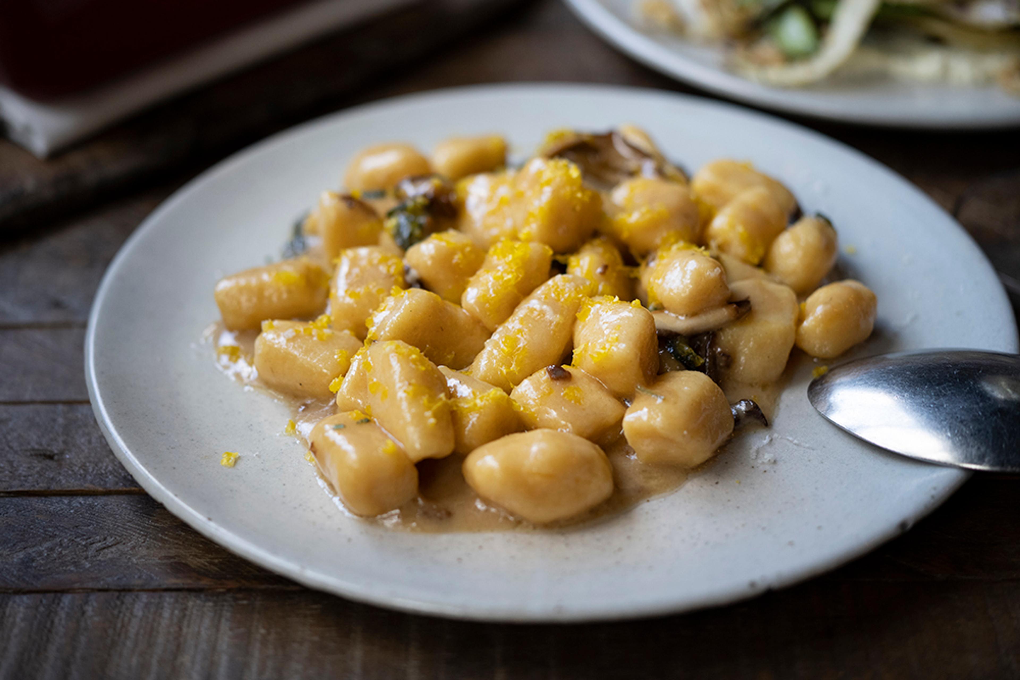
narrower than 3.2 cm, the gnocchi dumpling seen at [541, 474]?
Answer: Yes
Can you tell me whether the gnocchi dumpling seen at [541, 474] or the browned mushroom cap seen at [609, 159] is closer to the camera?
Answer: The gnocchi dumpling
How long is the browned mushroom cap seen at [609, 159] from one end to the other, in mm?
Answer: 44 mm
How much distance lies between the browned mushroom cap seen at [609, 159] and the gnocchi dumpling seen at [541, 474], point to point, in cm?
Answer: 13.6 cm
